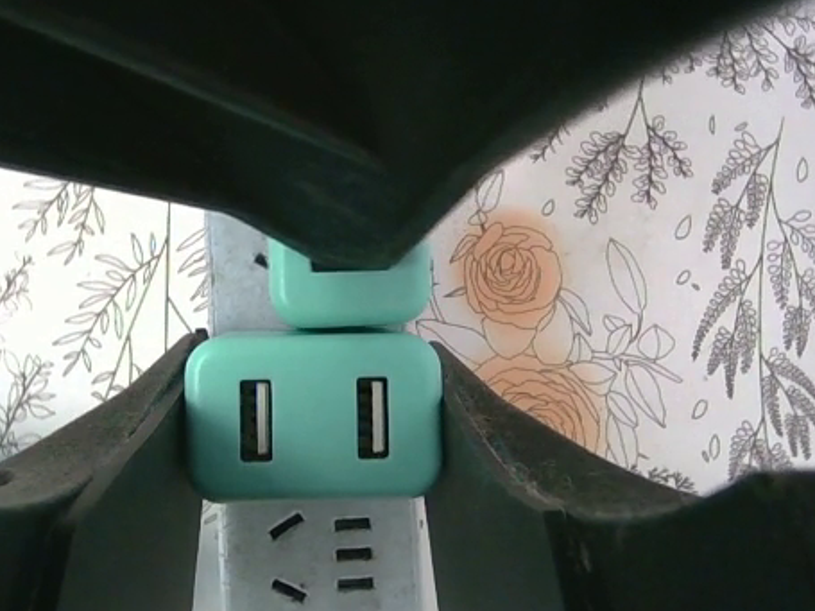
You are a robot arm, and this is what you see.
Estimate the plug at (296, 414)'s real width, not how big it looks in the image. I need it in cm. 2.5 cm, roughly.
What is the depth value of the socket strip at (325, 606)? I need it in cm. I'd say 15.0 cm.
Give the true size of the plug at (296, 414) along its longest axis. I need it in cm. around 3.9 cm
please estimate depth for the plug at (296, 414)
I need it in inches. The depth is 4.3 in.
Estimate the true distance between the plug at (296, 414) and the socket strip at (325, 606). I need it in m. Around 0.065 m.
